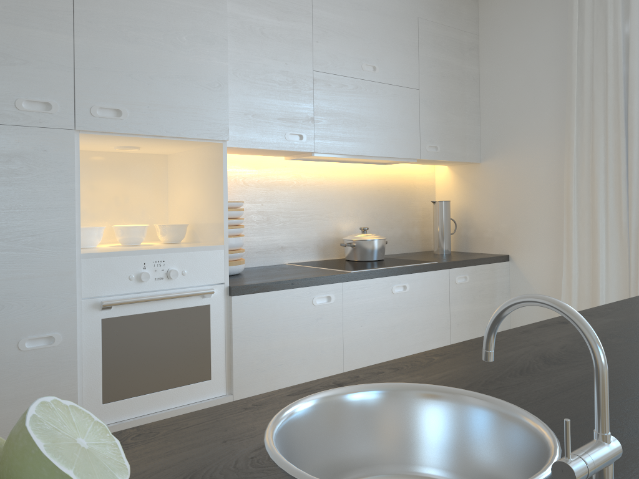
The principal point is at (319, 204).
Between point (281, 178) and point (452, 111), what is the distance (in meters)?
1.19

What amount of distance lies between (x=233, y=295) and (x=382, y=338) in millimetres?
913

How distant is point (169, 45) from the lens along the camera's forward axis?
6.95 ft

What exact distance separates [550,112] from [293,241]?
1708 millimetres

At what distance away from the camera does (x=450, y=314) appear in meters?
3.14

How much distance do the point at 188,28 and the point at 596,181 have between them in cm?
225

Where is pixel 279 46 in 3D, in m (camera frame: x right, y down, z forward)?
(-0.20, -0.77, 2.68)

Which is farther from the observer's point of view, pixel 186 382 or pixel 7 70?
pixel 186 382

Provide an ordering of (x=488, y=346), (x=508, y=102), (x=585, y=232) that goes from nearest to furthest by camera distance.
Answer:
(x=488, y=346) < (x=585, y=232) < (x=508, y=102)

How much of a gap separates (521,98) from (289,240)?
66.6 inches

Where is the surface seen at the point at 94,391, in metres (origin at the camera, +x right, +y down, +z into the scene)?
(-0.79, 0.66, 1.95)

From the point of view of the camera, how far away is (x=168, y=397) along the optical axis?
2.11 meters

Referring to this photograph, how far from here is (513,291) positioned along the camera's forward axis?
3.49m

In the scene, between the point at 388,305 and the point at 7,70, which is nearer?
the point at 7,70

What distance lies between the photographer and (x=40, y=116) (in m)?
1.83

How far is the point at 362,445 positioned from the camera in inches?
37.1

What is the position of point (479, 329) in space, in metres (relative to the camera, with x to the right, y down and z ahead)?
(0.96, 0.74, 3.31)

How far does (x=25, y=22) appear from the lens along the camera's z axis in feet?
5.94

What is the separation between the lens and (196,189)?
2.47 meters

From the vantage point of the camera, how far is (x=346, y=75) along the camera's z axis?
116 inches

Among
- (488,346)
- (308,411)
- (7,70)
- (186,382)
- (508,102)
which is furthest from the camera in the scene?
(508,102)

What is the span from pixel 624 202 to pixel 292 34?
6.29 feet

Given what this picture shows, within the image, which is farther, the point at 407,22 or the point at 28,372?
the point at 407,22
